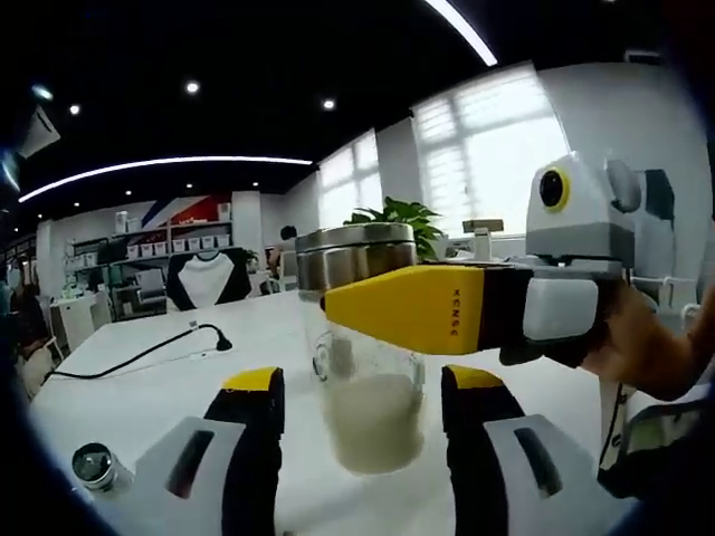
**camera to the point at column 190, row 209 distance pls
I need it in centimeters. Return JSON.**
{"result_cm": 386.7}

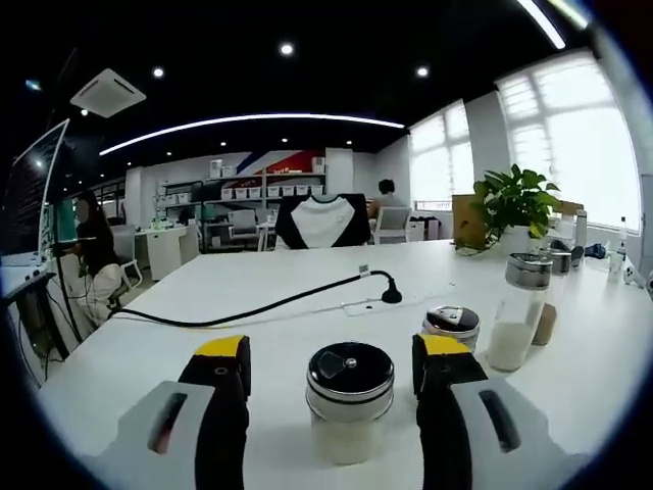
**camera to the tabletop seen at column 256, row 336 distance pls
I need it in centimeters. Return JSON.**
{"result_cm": 25.7}

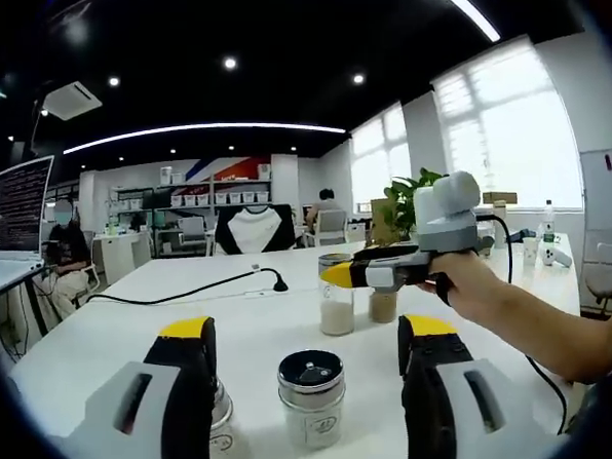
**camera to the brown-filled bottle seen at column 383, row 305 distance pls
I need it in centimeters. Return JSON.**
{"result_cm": 32.5}

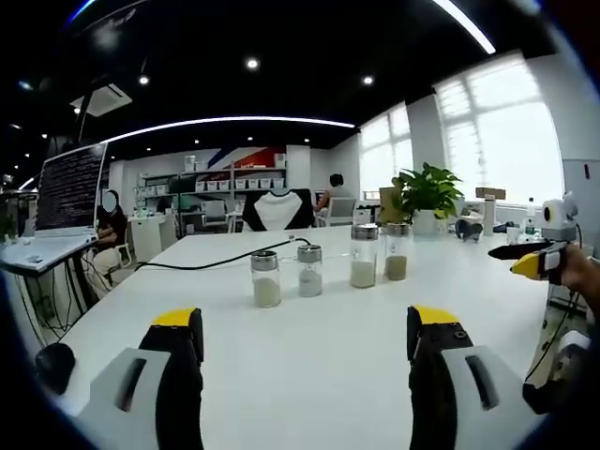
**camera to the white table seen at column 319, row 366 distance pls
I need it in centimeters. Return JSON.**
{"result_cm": 17.2}

